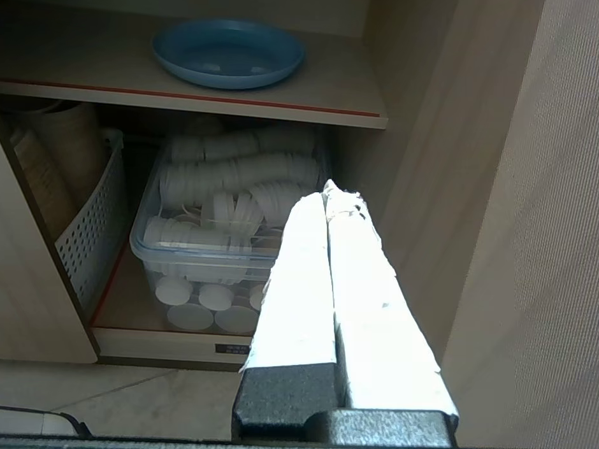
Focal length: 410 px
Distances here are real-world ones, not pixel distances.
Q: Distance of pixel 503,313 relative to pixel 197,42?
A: 53.5 cm
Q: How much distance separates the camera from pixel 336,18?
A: 67.1 cm
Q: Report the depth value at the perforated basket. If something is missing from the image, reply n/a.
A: 68.7 cm
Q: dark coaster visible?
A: No
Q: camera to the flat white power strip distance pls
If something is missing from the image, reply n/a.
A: n/a
